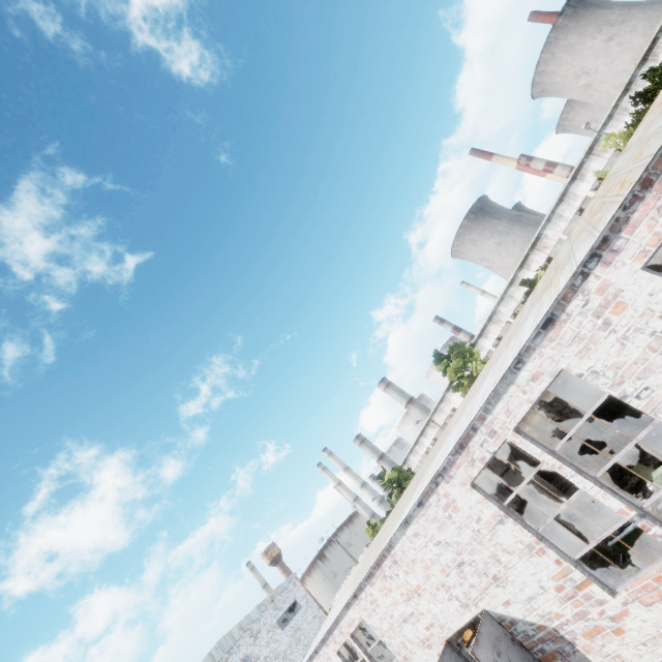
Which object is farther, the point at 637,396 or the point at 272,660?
the point at 272,660

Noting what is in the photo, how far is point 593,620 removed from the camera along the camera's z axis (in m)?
6.99

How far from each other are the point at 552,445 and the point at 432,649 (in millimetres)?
11423

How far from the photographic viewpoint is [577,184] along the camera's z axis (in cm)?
3112

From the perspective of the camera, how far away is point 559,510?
699cm

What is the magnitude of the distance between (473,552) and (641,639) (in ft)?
10.4

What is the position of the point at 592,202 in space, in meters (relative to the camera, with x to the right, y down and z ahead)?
(7.24, -3.57, 9.18)

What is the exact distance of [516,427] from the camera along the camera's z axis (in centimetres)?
712

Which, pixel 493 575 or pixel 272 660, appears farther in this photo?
pixel 272 660

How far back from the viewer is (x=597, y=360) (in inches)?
230

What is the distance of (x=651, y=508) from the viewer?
6867 millimetres

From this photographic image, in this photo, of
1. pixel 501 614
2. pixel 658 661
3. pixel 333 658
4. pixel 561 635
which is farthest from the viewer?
pixel 333 658

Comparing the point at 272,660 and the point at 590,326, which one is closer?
the point at 590,326

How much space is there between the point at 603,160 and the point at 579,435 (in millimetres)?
26731

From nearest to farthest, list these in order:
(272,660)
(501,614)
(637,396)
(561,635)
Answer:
(637,396) < (561,635) < (501,614) < (272,660)

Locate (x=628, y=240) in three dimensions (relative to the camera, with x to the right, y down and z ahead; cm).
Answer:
(467, -142, 520)

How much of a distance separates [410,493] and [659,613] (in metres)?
7.12

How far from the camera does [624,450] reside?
19.7 feet

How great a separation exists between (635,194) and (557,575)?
7.74m

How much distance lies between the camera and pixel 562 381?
55.3 ft

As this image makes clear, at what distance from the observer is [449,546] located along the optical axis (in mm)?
8883

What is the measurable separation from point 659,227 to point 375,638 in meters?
50.1

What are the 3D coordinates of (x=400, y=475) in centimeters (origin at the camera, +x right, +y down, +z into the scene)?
(662, 1368, 3138)
